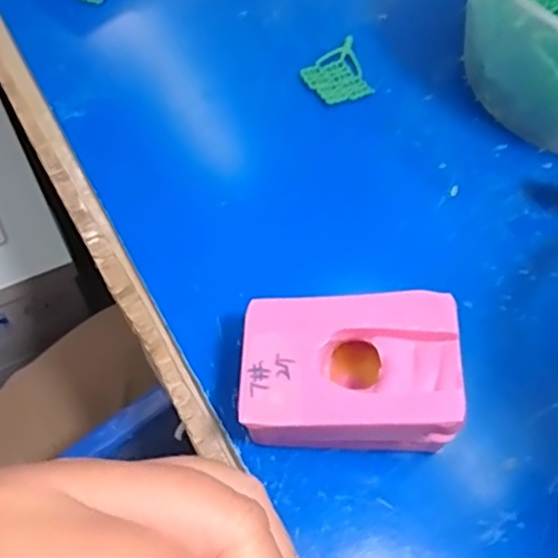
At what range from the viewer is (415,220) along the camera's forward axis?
27.5 centimetres

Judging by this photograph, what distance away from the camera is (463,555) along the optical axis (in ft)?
0.684

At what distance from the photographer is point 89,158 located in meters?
0.281

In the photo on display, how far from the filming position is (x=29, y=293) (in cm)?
43.9

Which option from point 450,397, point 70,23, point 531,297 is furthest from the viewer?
point 70,23

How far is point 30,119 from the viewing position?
290 mm

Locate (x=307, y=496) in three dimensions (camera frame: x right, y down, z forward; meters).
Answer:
(0.010, 0.074, 0.214)

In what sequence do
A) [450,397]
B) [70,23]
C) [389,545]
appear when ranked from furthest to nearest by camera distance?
[70,23] → [389,545] → [450,397]

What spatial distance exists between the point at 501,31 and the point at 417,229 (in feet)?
0.296

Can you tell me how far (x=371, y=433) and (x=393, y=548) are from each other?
0.043 meters

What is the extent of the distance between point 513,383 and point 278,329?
9.9cm

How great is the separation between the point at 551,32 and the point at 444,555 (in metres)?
0.201

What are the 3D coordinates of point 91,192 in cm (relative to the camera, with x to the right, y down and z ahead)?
(-8.2, -3.8, 27.3)

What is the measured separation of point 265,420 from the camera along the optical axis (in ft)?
0.651

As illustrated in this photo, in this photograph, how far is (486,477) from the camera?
22.3cm

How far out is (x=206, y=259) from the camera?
25.8 centimetres

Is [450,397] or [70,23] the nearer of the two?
[450,397]

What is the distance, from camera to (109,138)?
0.943 ft

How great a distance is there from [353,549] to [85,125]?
0.213m

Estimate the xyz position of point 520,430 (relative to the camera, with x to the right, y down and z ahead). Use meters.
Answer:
(0.090, 0.056, 0.234)

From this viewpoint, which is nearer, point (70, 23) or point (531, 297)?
point (531, 297)

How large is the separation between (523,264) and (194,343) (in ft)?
0.468

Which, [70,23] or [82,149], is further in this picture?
[70,23]
